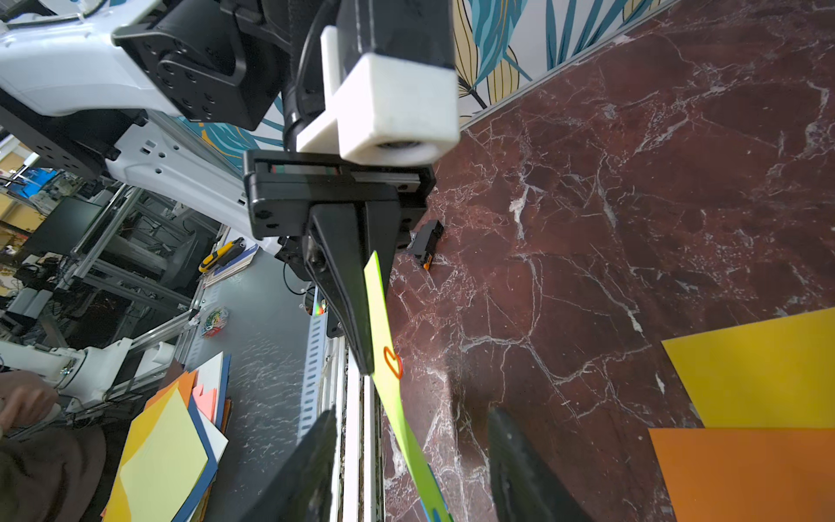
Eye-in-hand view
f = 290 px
Suppose the picture is shown in a mirror. Does the yellow document at x=755, y=372 then appear on the right? Answer: no
Panning which way, left or right, would be a mistake if you want the yellow document at x=755, y=372 centred in the shot? Answer: left
If pixels are streamed from the bottom row upward, does the yellow document at x=755, y=372 arrive before the orange document at x=732, y=488? Answer: no
When packing items in order from the camera's right side to its left side, would the gripper be packed before the orange document at x=732, y=488? Answer: no
